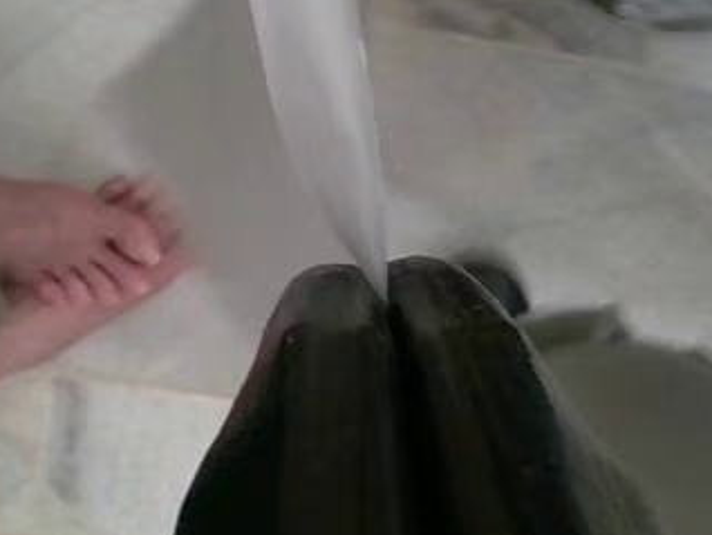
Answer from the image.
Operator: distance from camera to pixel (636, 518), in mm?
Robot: 65 millimetres
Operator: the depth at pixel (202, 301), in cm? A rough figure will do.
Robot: 66 centimetres
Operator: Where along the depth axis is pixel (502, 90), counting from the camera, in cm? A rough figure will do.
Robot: 64 centimetres
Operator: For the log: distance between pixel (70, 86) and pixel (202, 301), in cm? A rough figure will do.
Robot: 19 centimetres
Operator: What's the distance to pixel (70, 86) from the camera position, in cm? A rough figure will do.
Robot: 67 centimetres
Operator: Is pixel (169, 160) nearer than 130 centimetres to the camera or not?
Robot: yep
